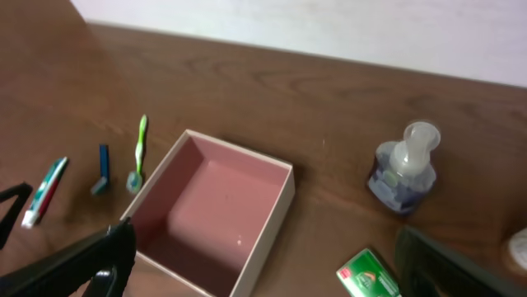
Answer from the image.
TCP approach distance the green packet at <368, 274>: 17 centimeters
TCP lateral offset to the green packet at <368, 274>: 14 centimeters to the right
